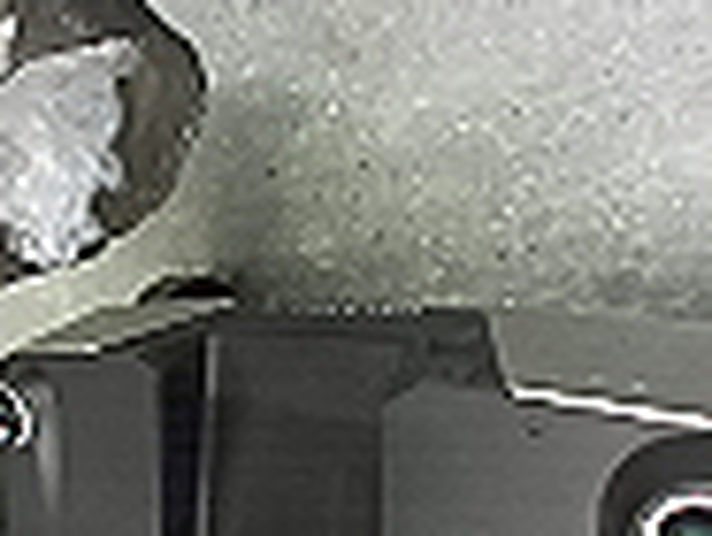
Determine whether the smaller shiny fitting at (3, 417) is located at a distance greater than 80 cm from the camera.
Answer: No
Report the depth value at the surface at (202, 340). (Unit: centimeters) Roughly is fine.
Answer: 53 cm
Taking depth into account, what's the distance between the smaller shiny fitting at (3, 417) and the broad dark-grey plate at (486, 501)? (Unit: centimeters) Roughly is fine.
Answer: 43 cm
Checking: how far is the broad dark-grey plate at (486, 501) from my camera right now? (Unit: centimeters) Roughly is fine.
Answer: 34 cm
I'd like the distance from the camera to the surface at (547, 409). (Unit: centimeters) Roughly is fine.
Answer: 32 cm
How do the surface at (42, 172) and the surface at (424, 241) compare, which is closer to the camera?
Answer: The surface at (42, 172)
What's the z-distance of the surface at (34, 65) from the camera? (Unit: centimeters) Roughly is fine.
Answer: 44 cm
